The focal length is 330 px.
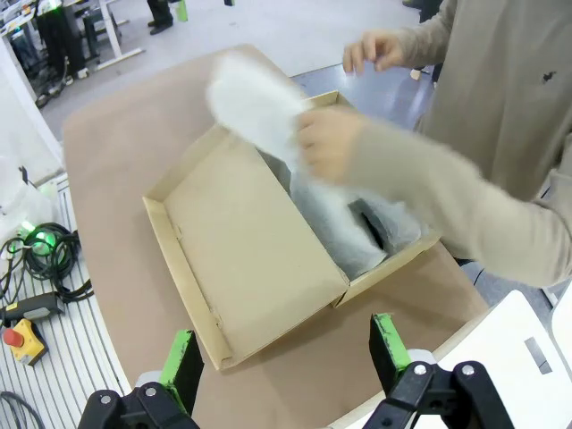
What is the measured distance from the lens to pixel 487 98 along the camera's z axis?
1.272 feet

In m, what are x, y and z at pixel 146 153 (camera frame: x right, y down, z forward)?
(-0.301, -0.160, 0.679)

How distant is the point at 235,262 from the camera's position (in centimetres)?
48.8

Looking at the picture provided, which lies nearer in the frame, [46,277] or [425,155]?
[425,155]

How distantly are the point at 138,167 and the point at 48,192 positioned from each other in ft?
1.039

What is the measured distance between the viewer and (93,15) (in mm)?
2175

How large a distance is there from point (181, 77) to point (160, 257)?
52.2 cm

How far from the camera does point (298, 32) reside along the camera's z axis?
2275mm

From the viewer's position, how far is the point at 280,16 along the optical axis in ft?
7.983

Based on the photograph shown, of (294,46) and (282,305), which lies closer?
(282,305)

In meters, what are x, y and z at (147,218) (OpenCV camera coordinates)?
(-0.256, -0.012, 0.596)

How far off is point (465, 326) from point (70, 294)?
756 mm

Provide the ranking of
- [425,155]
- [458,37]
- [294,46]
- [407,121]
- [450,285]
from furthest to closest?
[294,46] > [407,121] > [450,285] > [458,37] > [425,155]

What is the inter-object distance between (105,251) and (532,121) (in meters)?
0.745

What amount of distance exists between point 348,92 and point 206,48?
1172mm

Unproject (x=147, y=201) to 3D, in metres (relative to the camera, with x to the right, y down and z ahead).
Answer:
(-0.249, -0.043, 0.573)

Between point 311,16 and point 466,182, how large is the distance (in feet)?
9.038

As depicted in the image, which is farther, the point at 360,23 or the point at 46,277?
the point at 360,23

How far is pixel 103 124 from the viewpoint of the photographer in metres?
0.756

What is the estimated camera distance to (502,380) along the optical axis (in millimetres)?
340

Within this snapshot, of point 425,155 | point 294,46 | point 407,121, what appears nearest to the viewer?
point 425,155

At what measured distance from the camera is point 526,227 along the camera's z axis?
0.272m

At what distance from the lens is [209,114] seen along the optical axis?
2.315ft
